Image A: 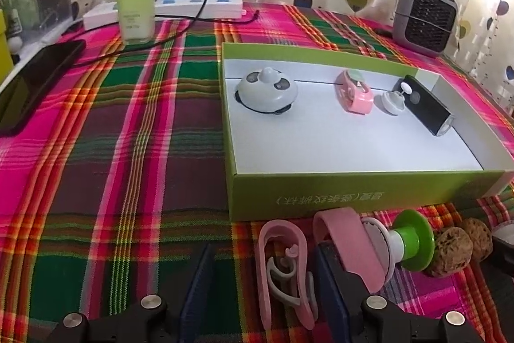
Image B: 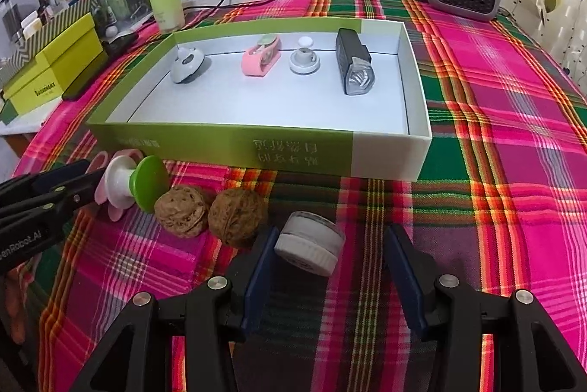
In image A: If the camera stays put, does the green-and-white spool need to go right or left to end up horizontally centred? left
